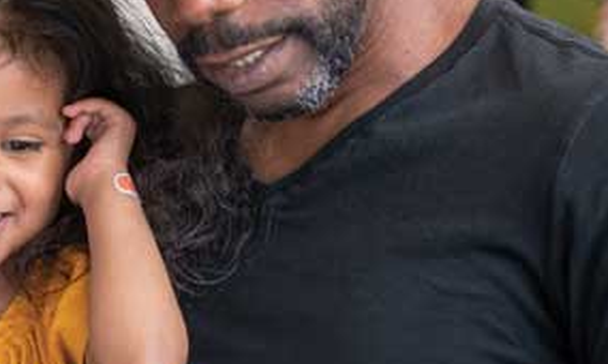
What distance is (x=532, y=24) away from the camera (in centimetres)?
128

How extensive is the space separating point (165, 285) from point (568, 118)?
35 cm

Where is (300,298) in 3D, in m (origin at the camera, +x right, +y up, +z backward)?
(0.00, -0.09, -1.24)

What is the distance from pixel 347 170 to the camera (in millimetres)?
1254

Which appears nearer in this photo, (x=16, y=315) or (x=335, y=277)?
(x=335, y=277)

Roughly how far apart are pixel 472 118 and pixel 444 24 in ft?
0.43

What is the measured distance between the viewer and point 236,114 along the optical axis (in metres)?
1.44

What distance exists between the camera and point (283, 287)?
49.2 inches

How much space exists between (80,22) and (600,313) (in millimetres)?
622

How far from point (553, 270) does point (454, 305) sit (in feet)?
0.26

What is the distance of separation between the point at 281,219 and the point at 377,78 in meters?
0.14

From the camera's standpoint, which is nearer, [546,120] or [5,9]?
[546,120]

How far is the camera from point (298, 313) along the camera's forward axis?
1235mm

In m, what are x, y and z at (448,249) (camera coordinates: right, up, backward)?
(0.10, -0.05, -1.18)

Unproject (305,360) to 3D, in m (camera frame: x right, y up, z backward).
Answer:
(0.00, -0.13, -1.22)

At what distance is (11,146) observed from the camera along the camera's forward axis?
56.3 inches

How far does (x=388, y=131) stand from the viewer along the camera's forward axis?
124 centimetres

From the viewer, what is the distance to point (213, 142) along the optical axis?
1.41 meters

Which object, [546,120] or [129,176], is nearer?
[546,120]

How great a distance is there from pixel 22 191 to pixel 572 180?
529 mm

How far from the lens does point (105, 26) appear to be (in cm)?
152
